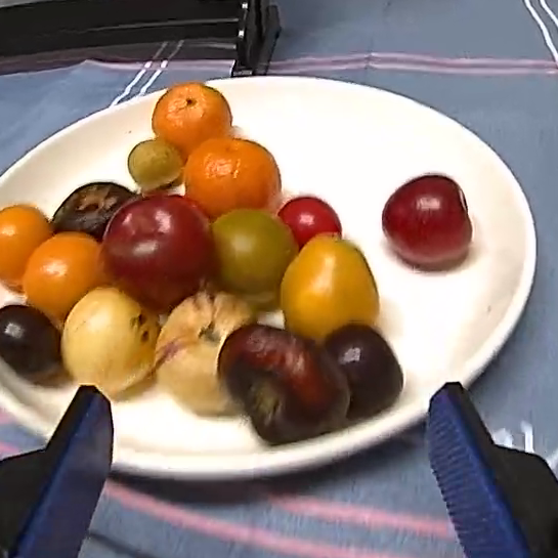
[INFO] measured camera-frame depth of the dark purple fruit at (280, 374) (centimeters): 18
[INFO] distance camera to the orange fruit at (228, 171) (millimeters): 279
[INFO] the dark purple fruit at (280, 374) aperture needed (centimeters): 3
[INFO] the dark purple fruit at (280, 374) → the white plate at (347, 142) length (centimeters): 19
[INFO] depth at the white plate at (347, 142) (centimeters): 34
